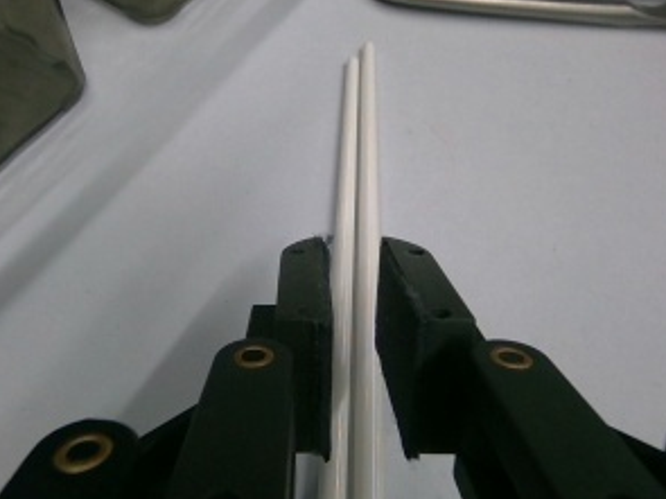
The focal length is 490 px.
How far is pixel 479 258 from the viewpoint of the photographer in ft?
0.491

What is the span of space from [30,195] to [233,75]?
0.074 meters

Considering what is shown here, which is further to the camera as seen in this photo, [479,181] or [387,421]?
[479,181]

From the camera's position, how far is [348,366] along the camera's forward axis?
10.8cm

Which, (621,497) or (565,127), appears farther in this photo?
(565,127)

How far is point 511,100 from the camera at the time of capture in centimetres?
18.0

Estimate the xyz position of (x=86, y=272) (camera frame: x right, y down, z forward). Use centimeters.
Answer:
(-6.5, 0.6, 12.7)

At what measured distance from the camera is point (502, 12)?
19.6 cm

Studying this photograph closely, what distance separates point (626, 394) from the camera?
13.9cm

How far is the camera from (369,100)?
16.7cm

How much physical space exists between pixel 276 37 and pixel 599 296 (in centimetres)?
13.7

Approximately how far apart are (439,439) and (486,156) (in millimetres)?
113

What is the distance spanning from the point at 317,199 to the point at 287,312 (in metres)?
0.076

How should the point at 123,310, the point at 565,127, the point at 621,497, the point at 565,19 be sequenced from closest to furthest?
the point at 621,497
the point at 123,310
the point at 565,127
the point at 565,19

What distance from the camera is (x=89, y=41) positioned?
16.0 centimetres

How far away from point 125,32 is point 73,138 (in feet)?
0.154

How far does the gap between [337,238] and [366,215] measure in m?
0.016

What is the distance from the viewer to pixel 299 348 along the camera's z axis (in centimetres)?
7.5

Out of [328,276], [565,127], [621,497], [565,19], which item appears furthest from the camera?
[565,19]

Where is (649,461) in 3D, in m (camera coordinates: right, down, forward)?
(0.038, 0.026, 0.061)

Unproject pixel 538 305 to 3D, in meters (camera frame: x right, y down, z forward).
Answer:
(0.060, 0.016, 0.146)

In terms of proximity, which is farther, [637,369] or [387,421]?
[637,369]

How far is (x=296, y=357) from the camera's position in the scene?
0.075 meters
